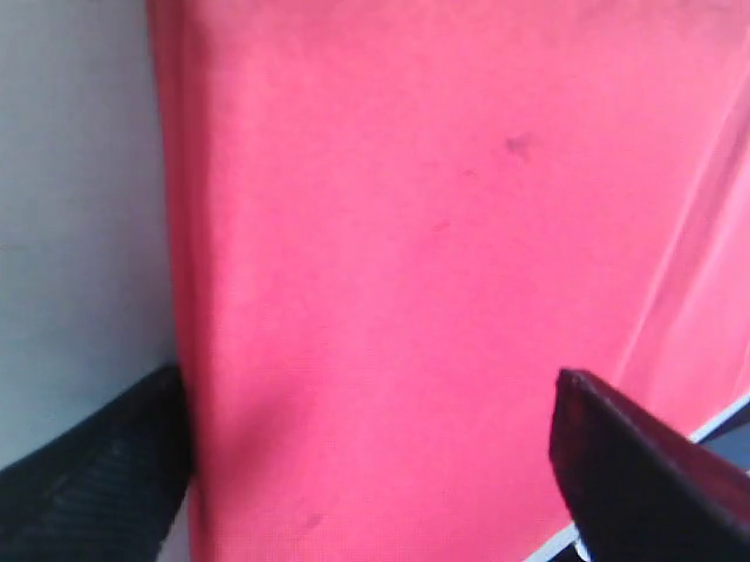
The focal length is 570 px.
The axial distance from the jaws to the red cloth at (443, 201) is 39 mm.
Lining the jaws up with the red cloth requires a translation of 16 mm to the right and 34 mm up.
